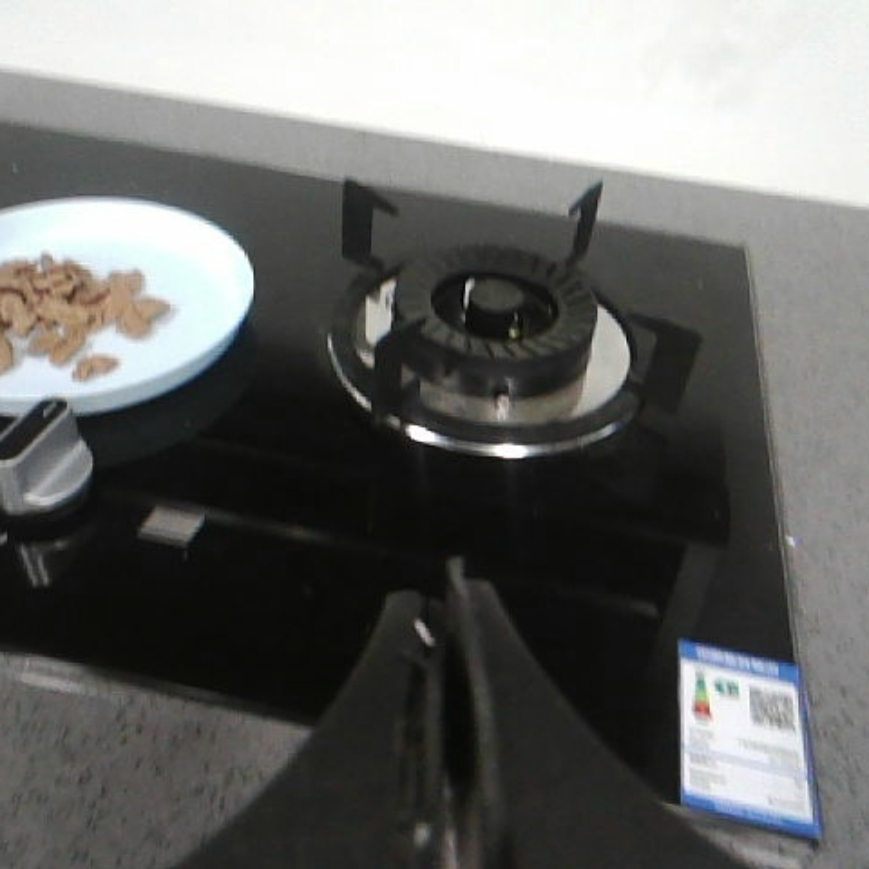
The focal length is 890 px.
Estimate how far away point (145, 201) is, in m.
0.600
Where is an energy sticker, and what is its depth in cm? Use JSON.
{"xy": [748, 735], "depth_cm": 32.4}
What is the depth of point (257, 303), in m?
0.519
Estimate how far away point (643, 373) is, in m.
0.463
